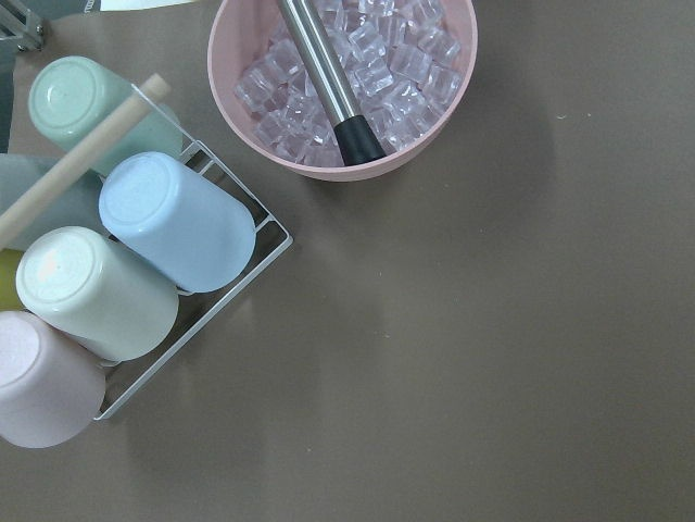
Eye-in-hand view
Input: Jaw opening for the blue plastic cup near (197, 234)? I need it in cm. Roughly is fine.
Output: ~6 cm
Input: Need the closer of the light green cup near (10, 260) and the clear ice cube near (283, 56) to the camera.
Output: the light green cup
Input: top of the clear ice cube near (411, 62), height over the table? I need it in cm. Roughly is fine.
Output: ~5 cm
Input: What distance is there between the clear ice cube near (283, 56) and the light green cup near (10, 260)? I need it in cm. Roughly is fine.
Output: ~26 cm
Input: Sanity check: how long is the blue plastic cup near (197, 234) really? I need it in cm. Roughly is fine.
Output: ~11 cm
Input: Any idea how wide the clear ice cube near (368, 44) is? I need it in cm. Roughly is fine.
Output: ~3 cm
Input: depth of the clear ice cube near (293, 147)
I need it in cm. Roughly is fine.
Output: ~42 cm
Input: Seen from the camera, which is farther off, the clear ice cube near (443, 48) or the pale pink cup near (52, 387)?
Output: the clear ice cube
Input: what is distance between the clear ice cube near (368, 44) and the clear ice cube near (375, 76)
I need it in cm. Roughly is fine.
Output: ~3 cm
